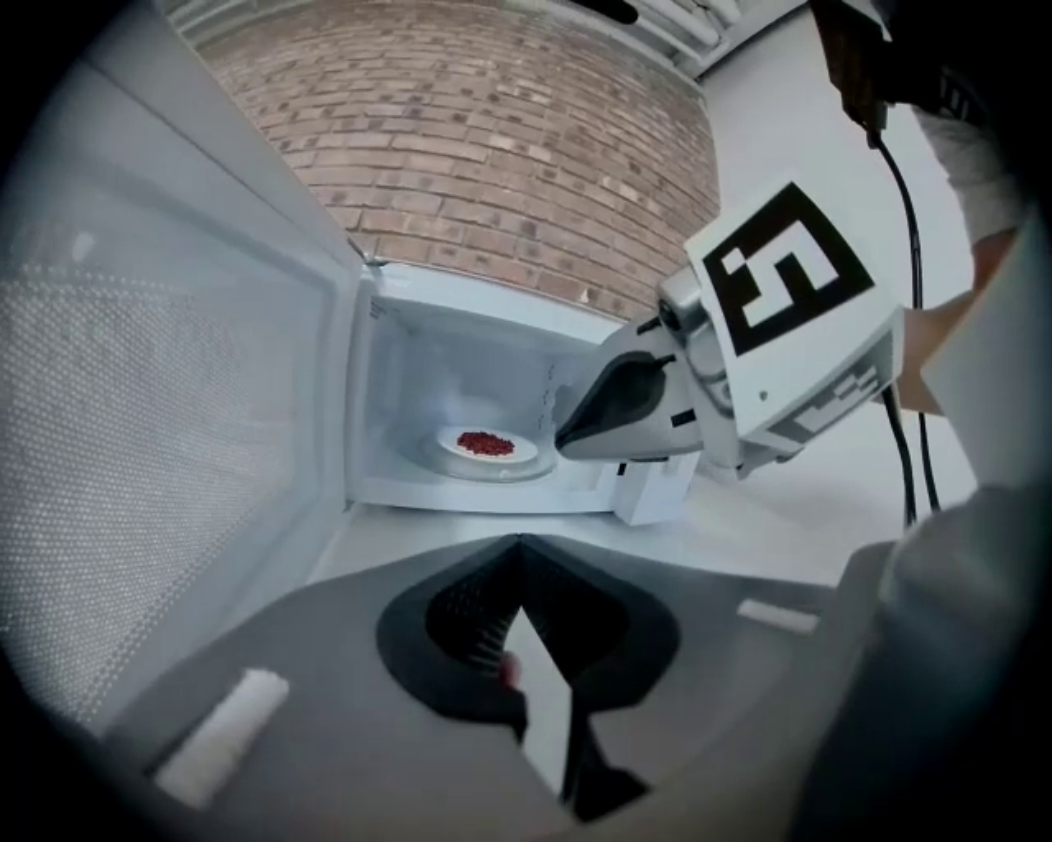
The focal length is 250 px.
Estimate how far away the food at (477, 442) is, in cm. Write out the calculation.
True size ≈ 8.4 cm
Edges: (457, 441), (513, 446)
Size in pixels = √((513 - 457)² + (446 - 441)²) = 56 px
Distance from the camera = focal length · true size / size in pixels = 250 · 8.4 / 56 = 37.5 cm
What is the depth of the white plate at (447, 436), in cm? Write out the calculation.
True size ≈ 15.4 cm
Edges: (435, 438), (538, 451)
Size in pixels = √((538 - 435)² + (451 - 438)²) = 104 px
Distance from the camera = focal length · true size / size in pixels = 250 · 15.4 / 104 = 37.0 cm
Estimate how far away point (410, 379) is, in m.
0.44
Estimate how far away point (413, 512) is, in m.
0.26
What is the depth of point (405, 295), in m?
0.19
